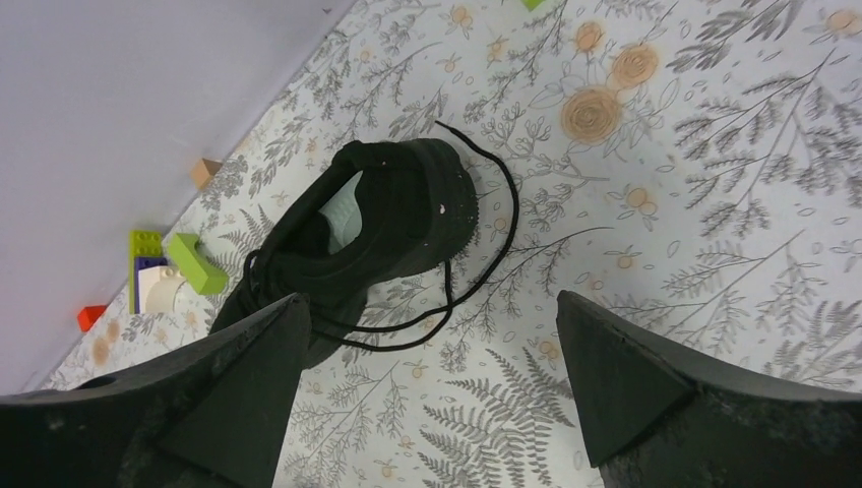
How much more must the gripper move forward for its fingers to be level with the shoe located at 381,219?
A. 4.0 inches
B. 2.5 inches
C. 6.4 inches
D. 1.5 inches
A
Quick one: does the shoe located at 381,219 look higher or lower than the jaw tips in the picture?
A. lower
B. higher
B
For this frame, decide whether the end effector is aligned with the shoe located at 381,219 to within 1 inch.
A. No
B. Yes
A
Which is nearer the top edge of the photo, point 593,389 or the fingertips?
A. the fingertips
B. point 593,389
A
